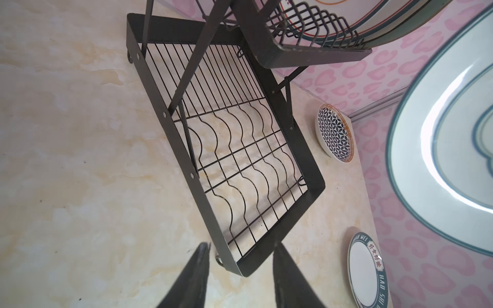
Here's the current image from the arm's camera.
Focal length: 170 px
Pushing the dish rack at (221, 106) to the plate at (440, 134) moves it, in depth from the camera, closer
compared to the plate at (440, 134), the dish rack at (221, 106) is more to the left in this shot.
